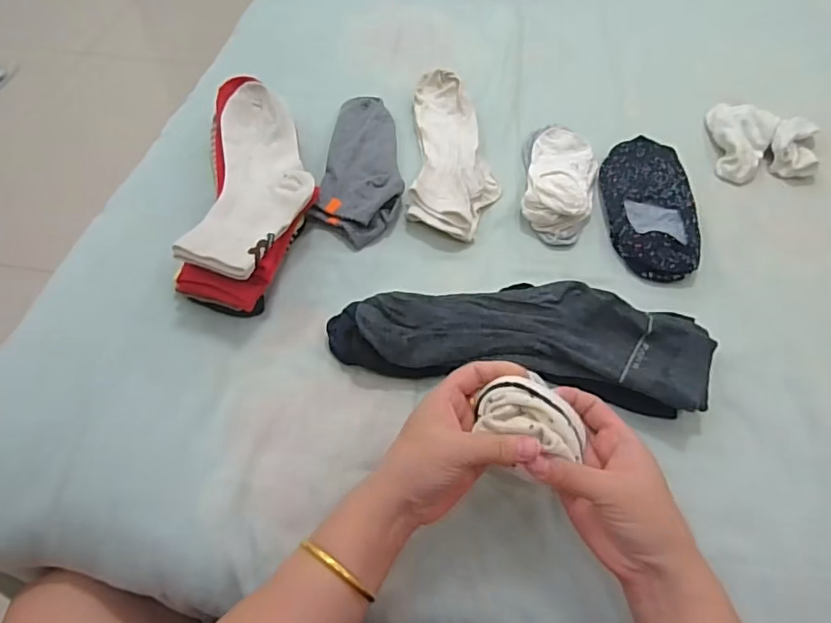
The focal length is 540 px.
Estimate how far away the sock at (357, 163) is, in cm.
60.7
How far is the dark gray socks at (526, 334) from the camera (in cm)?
47.0
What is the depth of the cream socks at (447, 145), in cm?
62.0
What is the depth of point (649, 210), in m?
0.570
